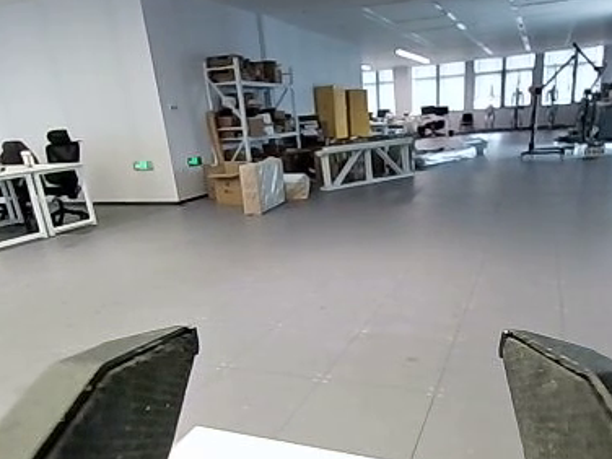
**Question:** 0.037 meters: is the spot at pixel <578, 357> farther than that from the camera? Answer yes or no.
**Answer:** Yes.

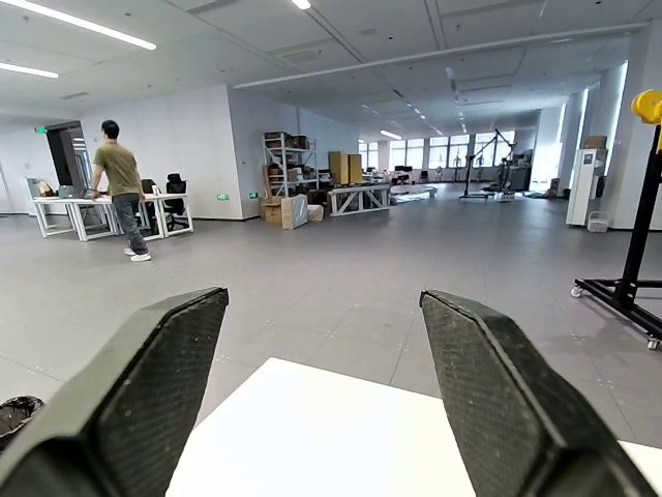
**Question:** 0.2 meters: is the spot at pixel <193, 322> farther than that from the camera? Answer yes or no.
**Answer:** No.

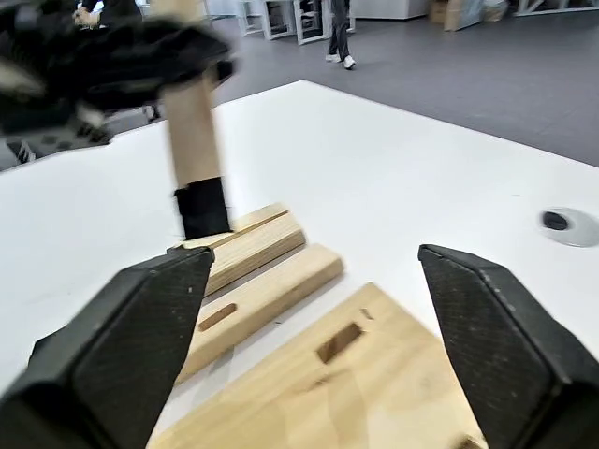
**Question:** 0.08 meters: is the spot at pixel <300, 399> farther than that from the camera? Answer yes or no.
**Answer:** Yes.

